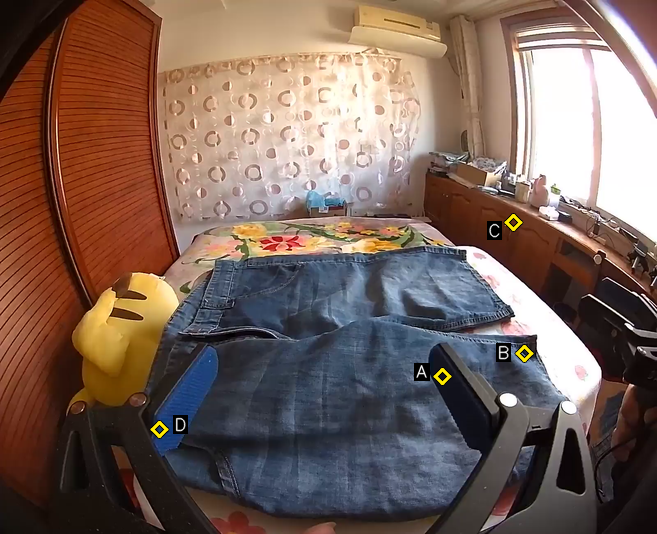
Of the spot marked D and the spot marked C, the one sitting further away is the spot marked C.
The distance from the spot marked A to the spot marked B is 0.29 meters.
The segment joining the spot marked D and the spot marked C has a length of 1.70 meters.
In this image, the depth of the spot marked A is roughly 0.09 meters.
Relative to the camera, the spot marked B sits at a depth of 0.26 meters.
